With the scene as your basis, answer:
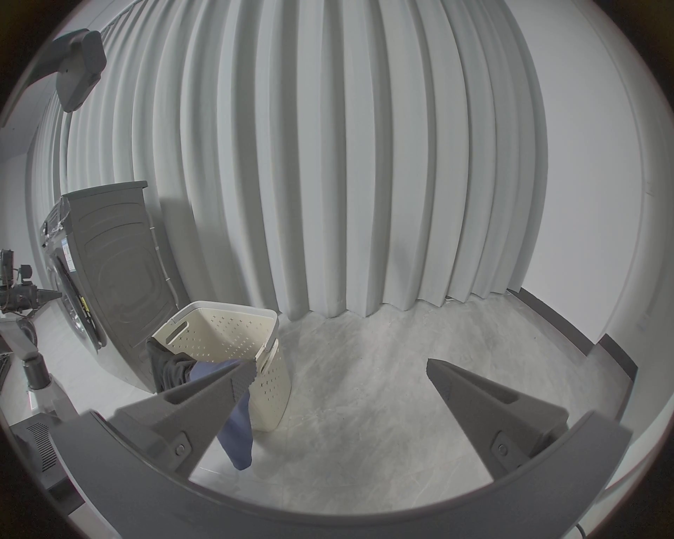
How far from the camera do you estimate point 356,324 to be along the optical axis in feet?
3.155

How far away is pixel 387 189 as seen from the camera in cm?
78.3

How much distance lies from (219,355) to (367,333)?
0.692 meters

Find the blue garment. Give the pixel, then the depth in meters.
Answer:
[234,421], 0.293 meters

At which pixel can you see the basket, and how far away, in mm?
[225, 333], 594 mm

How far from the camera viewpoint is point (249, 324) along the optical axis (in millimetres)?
554

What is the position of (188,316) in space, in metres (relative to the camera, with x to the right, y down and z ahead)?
(-0.521, 0.165, 0.519)

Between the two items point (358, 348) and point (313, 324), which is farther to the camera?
point (313, 324)

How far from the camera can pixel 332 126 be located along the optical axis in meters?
0.630

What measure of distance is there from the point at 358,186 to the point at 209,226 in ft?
2.381

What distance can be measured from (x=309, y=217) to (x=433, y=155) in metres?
0.649

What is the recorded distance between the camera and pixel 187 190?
2.362 feet

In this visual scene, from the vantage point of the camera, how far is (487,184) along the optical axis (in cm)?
73.7

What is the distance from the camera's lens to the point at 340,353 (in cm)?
78.4

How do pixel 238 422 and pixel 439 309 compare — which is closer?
pixel 238 422

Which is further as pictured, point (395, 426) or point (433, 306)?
point (433, 306)

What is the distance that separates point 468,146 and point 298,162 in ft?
2.597

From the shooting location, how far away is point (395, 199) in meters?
0.821

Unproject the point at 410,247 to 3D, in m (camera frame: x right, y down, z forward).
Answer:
(0.361, -0.107, 0.864)
